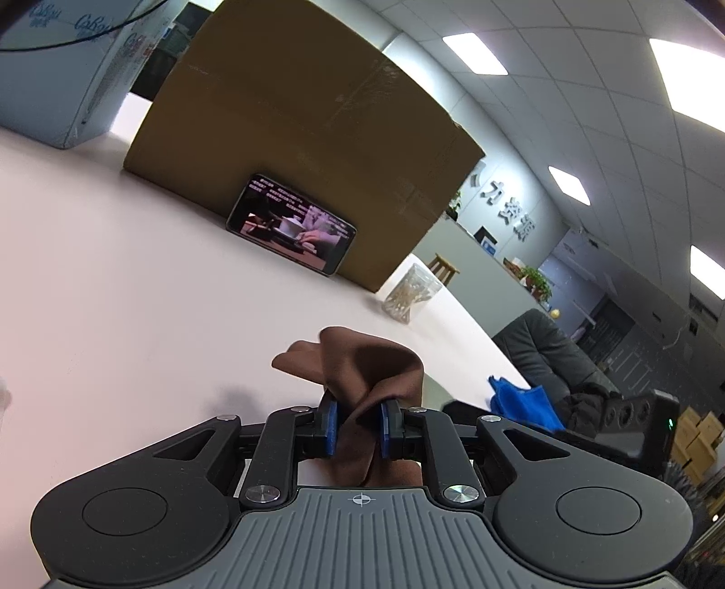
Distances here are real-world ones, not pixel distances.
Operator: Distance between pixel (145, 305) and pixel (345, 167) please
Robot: Around 0.259 metres.
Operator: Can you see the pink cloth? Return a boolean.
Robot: false
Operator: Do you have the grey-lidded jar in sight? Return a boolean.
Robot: false
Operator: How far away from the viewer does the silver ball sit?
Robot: I can't spot any silver ball.
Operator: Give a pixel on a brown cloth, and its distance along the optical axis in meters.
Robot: (367, 372), 0.134 metres
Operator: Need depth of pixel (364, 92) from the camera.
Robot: About 0.306 metres from the camera.
